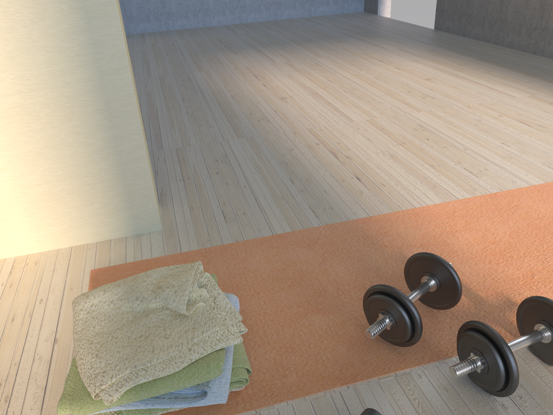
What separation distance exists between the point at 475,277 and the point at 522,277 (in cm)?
14

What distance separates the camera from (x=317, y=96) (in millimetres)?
3310

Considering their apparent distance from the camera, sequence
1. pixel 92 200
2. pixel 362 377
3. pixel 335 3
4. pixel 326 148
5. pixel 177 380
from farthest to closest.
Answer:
pixel 335 3
pixel 326 148
pixel 92 200
pixel 362 377
pixel 177 380

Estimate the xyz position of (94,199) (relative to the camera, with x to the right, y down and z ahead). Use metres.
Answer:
(-0.65, -0.03, 1.72)

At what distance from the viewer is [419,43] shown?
15.5ft

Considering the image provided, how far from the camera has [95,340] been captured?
1.11 metres

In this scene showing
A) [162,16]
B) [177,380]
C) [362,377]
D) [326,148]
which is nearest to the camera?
[177,380]

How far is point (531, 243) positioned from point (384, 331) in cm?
73

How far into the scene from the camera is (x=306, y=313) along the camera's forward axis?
1.39 meters

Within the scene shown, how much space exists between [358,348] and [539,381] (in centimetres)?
43

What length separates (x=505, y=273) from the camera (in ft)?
4.90

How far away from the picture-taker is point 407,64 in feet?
13.1

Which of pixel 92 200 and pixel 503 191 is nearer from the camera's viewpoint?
pixel 92 200

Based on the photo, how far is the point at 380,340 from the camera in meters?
1.28

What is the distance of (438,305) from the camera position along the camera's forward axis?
1.34m

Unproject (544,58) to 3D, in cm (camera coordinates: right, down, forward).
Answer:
(218, -121, 390)

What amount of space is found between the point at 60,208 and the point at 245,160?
37.7 inches

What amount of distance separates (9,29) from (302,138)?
60.2 inches

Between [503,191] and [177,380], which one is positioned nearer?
[177,380]

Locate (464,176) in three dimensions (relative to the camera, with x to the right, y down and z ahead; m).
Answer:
(0.82, -0.13, 2.10)

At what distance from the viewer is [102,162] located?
5.46 feet

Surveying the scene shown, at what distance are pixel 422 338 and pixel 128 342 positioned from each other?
75cm

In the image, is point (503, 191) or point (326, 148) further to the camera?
point (326, 148)
